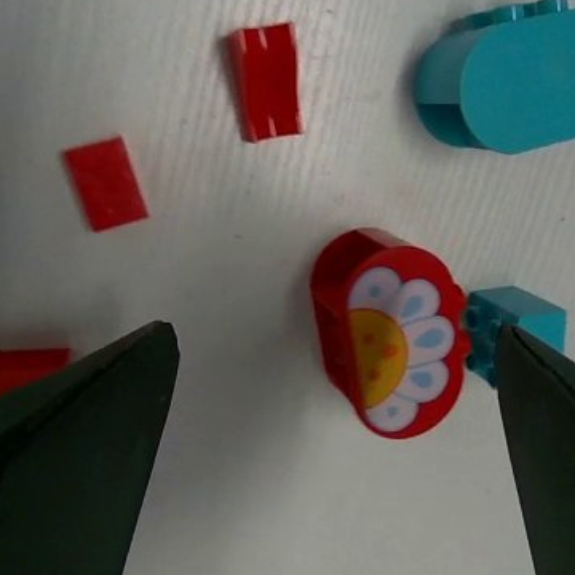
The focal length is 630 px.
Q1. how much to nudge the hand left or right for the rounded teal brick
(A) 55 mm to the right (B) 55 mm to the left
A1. A

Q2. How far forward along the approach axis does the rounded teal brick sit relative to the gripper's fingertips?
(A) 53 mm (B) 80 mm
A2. B

